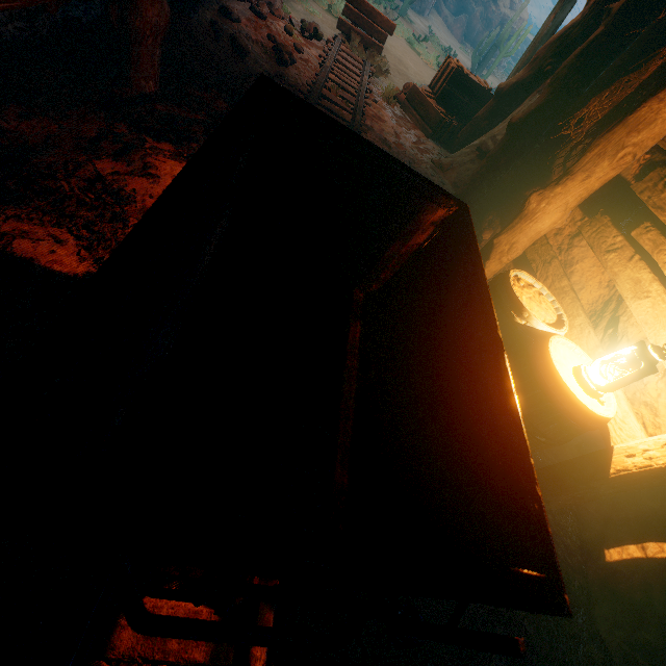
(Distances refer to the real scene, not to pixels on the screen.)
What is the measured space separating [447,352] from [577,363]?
1.66 m

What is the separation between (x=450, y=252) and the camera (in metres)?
1.46

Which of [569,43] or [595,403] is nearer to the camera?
[595,403]

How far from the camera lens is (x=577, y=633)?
2.38 m

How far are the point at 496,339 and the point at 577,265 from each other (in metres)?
3.69

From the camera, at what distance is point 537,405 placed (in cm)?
210

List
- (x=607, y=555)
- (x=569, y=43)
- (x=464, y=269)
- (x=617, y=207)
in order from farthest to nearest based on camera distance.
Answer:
(x=569, y=43) > (x=617, y=207) > (x=607, y=555) > (x=464, y=269)

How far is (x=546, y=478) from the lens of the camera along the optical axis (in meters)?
2.40

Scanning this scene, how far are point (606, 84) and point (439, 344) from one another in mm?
5084

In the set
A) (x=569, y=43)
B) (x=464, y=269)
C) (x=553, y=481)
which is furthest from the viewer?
(x=569, y=43)

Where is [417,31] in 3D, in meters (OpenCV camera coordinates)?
(4.69, -16.65, 18.41)

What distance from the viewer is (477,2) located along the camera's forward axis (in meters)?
25.6

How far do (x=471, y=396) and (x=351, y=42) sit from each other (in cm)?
887

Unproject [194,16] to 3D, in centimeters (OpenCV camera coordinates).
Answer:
(-173, -395, 415)

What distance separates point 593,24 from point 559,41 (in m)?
0.42

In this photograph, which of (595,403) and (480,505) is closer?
(480,505)

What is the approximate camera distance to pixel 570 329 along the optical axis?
299 cm

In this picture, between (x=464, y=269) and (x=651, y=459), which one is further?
(x=651, y=459)

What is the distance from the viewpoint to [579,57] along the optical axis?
401 cm

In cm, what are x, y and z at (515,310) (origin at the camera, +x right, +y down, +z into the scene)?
(128, -16, 234)

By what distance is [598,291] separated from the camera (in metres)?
3.58

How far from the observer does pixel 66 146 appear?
2486 mm

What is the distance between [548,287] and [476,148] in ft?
12.0
